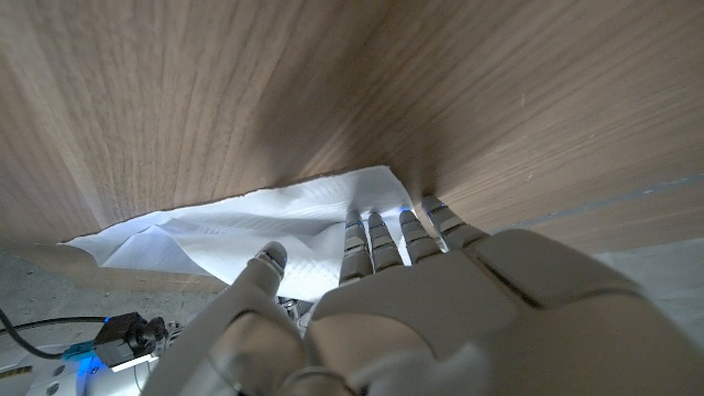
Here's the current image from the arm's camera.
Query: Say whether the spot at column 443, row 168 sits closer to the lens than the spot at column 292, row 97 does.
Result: no
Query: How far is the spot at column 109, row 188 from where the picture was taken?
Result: 17.4 cm
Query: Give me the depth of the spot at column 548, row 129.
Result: 12.6 cm
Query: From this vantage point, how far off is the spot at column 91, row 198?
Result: 18.7 cm
